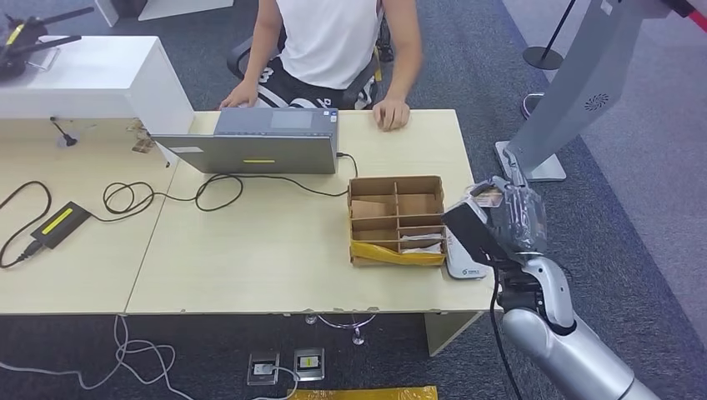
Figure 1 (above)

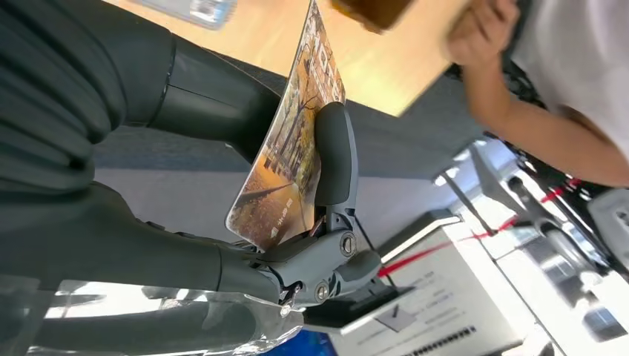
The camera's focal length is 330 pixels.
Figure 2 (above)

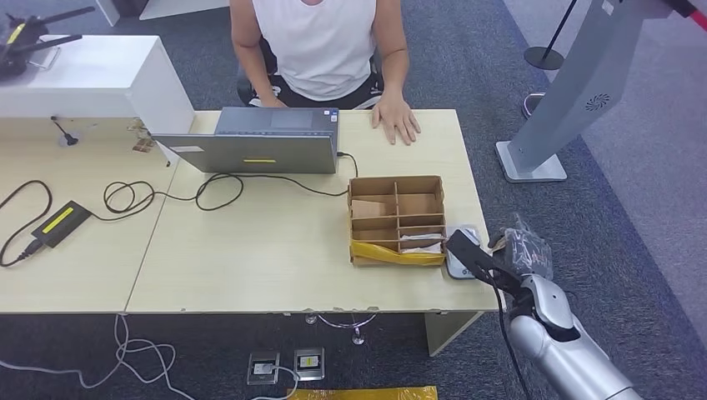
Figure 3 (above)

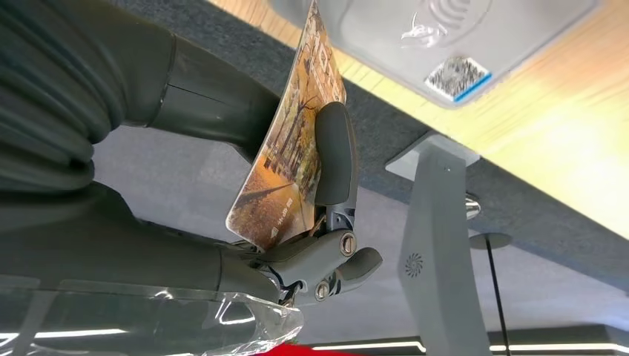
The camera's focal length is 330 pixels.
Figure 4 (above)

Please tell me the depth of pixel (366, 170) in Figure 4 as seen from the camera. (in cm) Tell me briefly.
Estimated at 169.6 centimeters.
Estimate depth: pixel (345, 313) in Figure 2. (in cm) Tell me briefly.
Approximately 113.5 centimeters.
